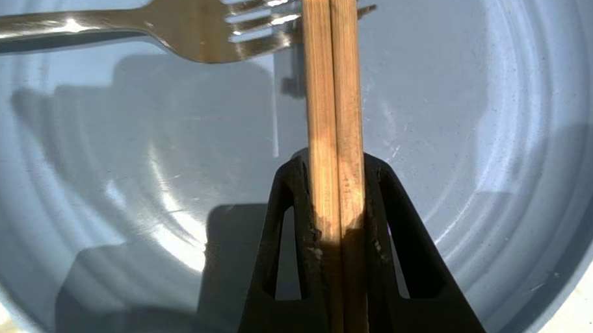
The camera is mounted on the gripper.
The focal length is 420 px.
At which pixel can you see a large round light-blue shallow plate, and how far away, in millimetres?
(x=82, y=164), 136 mm
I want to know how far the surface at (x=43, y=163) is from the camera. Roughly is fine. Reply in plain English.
133 mm, roughly.
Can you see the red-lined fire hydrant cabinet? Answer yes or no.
No.
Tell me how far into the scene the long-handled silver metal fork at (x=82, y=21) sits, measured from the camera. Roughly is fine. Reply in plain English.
About 131 mm from the camera.
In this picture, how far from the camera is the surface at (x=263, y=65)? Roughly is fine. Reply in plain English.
I'd say 143 mm.
